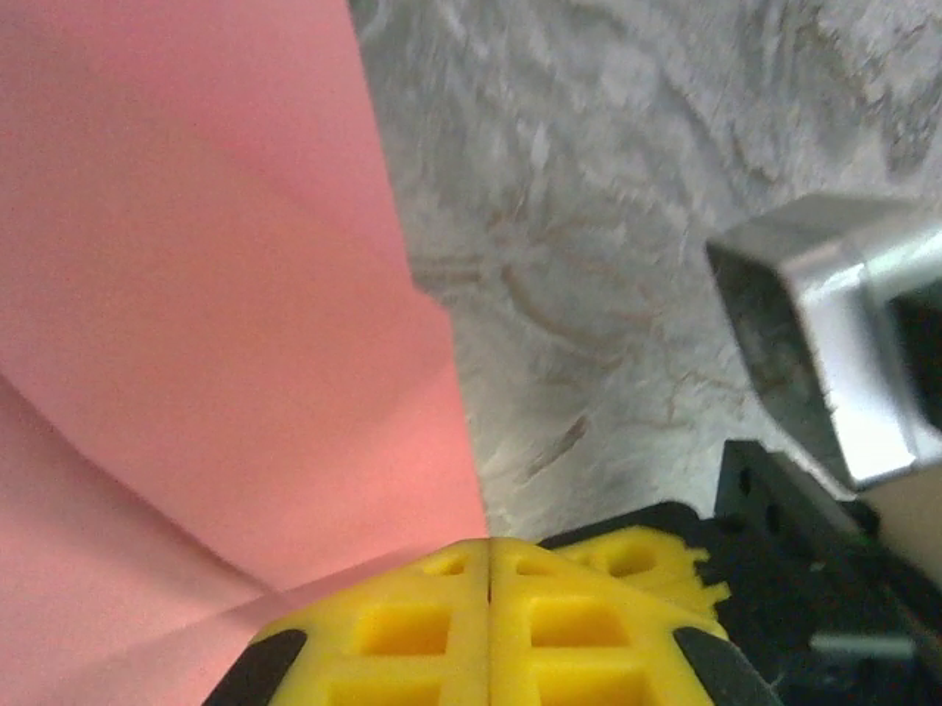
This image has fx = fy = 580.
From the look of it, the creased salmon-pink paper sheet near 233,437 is 87 millimetres from the camera.
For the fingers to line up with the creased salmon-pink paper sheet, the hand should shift 39 millimetres to the left.
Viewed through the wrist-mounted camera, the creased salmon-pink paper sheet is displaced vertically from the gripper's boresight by 22 millimetres up.
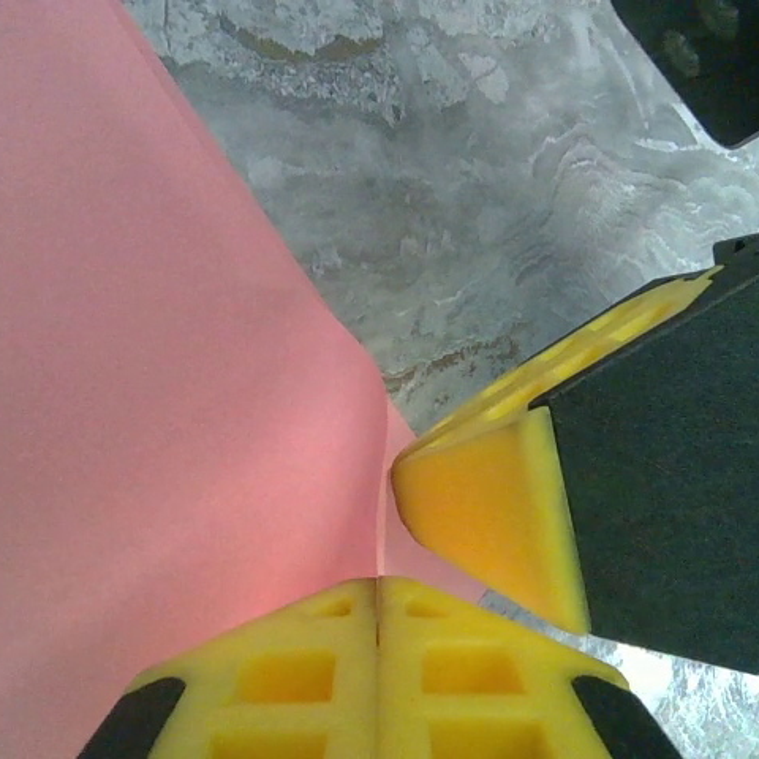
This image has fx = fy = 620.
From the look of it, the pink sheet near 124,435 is 105 millimetres from the camera.
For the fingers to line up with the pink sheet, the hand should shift 43 millimetres to the left.
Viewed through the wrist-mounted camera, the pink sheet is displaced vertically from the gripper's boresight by 18 millimetres up.
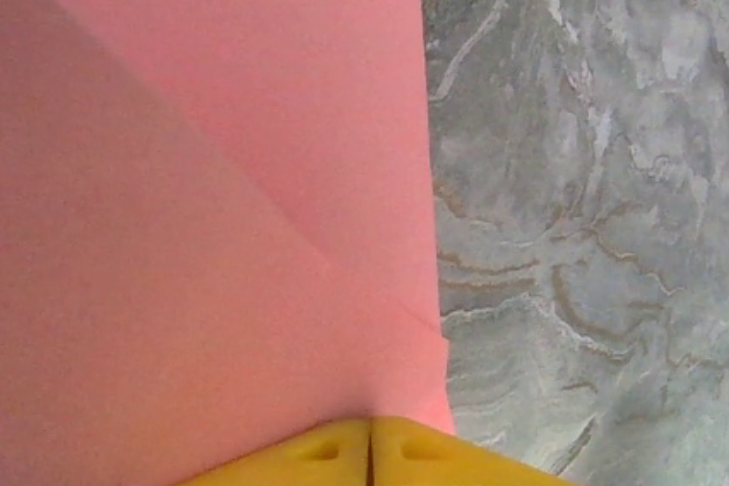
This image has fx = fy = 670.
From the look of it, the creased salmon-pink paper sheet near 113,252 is 61 millimetres from the camera.
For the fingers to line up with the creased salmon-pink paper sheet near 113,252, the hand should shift 23 millimetres to the left.
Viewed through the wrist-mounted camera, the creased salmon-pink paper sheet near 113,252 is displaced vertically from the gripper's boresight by 41 millimetres up.
